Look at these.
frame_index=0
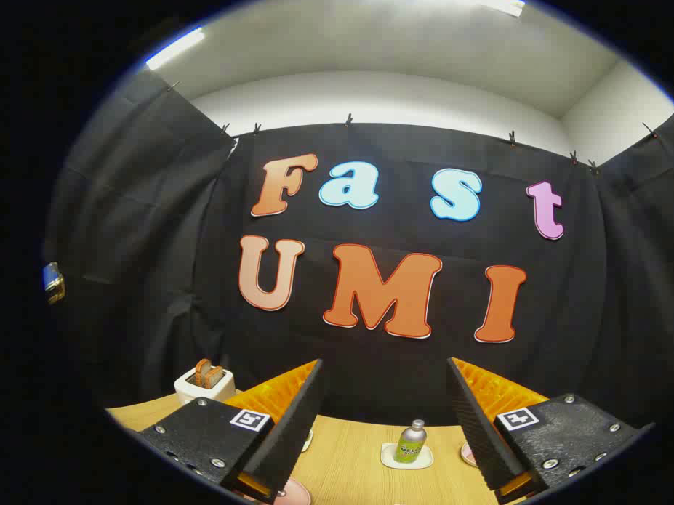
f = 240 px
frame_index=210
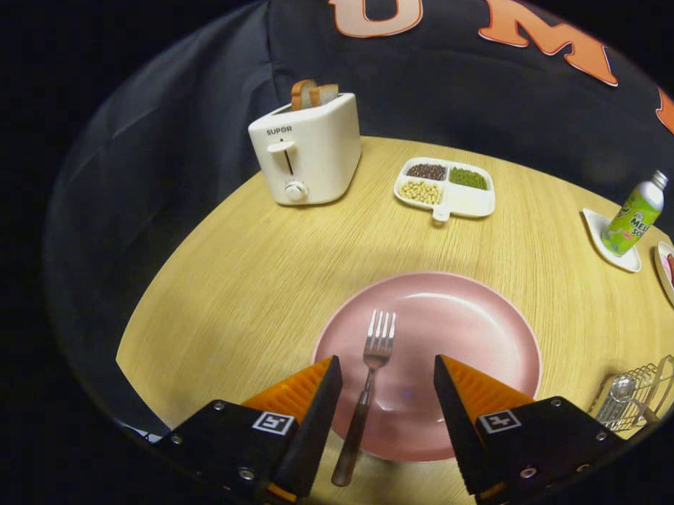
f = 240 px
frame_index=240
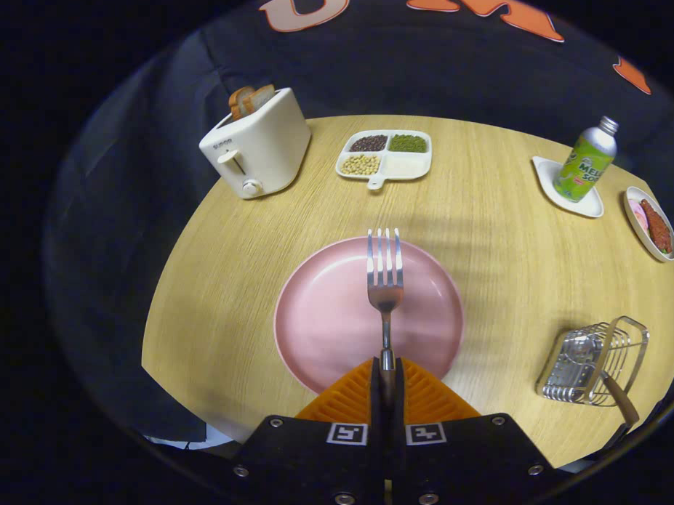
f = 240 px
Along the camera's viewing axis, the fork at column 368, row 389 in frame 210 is 16 centimeters out.
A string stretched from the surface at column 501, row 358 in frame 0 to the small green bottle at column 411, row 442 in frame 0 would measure 45 centimeters.
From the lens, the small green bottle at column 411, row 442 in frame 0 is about 33 centimeters away.
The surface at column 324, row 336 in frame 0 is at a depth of 75 centimeters.
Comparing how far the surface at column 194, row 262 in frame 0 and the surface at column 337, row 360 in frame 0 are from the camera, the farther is the surface at column 194, row 262 in frame 0.
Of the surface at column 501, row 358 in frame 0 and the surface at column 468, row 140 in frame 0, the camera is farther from the surface at column 468, row 140 in frame 0.
